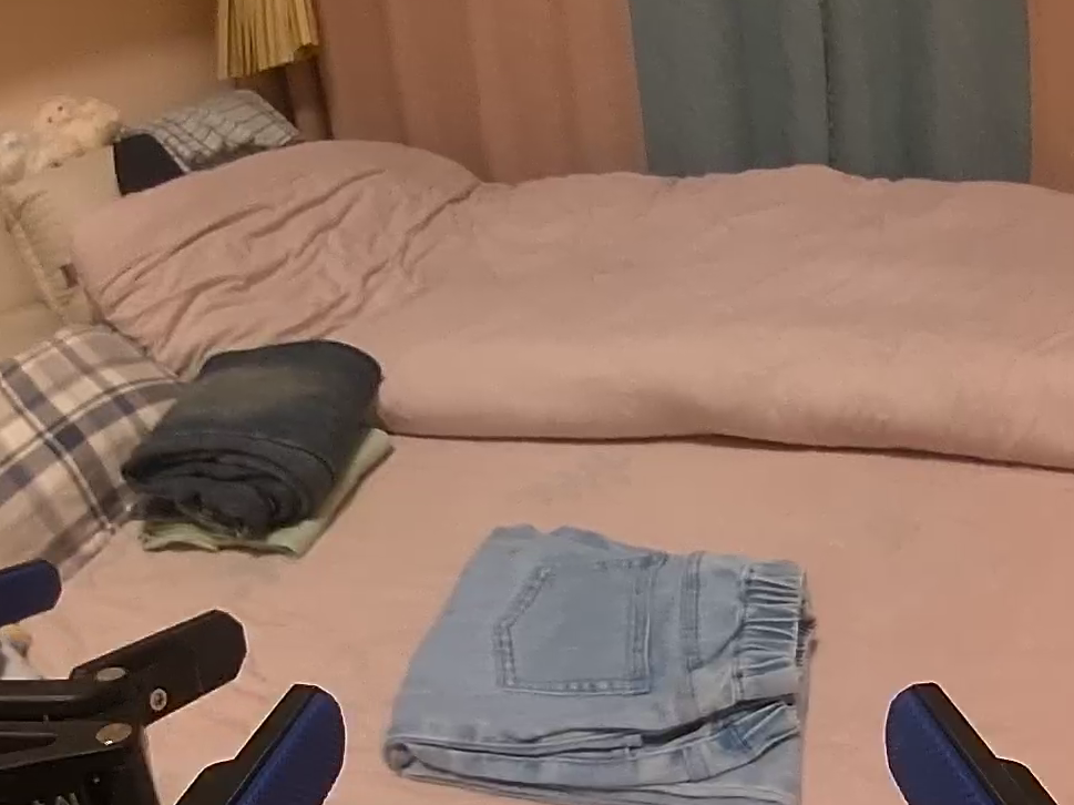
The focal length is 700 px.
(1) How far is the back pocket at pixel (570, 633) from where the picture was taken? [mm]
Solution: 404 mm
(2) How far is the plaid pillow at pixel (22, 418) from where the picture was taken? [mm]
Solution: 568 mm
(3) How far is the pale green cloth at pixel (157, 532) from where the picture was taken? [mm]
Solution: 563 mm
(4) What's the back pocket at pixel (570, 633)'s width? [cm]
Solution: 9.1 cm
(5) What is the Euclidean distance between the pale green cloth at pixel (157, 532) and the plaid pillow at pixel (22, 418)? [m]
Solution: 0.262 m
